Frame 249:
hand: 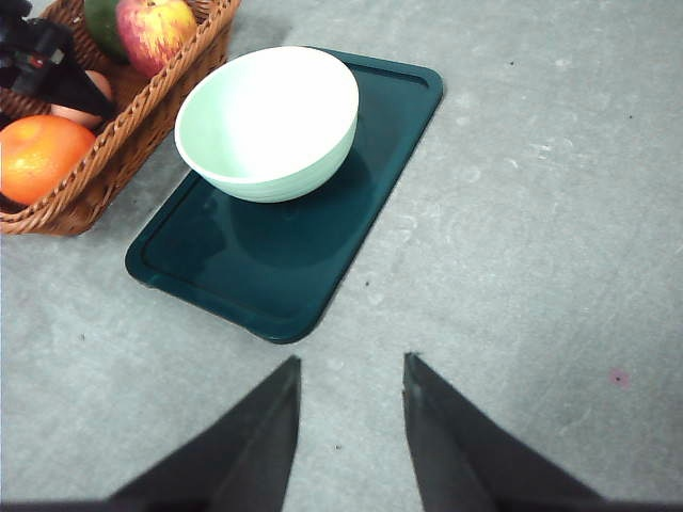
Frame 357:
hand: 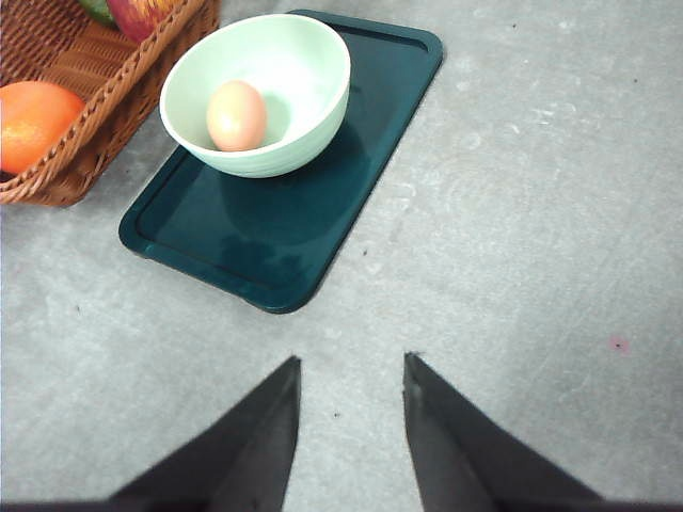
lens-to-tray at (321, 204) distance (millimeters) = 343
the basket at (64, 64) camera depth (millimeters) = 467
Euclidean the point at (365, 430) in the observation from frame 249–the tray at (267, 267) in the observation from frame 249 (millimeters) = 131
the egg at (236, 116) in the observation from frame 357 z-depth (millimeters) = 340
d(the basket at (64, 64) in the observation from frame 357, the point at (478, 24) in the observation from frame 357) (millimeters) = 388
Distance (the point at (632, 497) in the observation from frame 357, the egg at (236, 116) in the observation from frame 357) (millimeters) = 324
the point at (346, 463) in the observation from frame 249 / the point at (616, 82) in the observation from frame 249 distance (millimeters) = 351
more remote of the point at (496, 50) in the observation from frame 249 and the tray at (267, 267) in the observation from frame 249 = point at (496, 50) in the observation from frame 249
